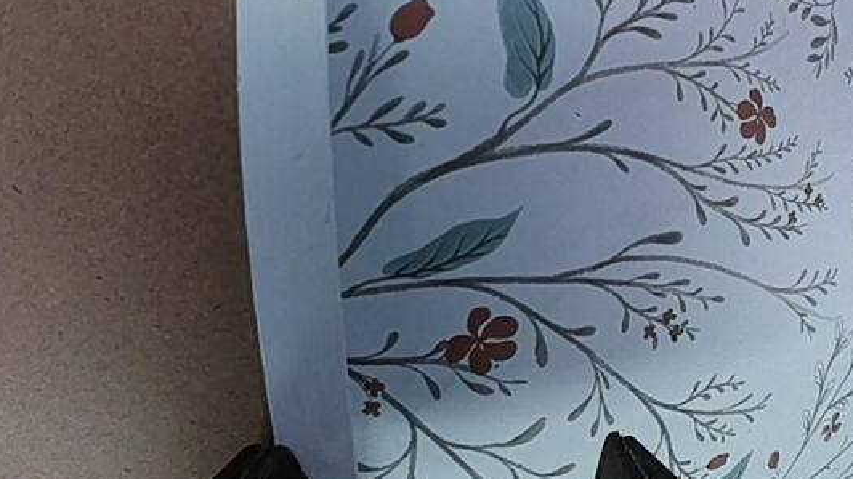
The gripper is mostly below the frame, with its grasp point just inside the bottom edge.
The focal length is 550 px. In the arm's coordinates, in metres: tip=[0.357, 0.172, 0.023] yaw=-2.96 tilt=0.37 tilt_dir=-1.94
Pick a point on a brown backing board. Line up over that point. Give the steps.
Brown backing board: at (87, 367)
Spot straight below the gripper: (419, 419)
Gap right in the image ~ -0.066 m
Gap up in the image ~ 0.022 m
Image right, in the arm's axes = (cos(yaw), sin(yaw)) = (cos(-2.96), sin(-2.96)) = (-0.984, -0.181)
Image up, in the arm's axes = (-sin(yaw), cos(yaw)) = (0.181, -0.984)
Move = gap right * image right + gap up * image up = -0.066 * (-0.984, -0.181) + 0.022 * (0.181, -0.984) = (0.069, -0.010) m
Target = tip + move = (0.357, 0.172) + (0.069, -0.010) = (0.426, 0.162) m
Distance to move = sqrt(0.069**2 + (-0.010)**2) = 0.070 m
Lined up to begin with (within 0.02 m)? 0.070 >= 0.02, so no
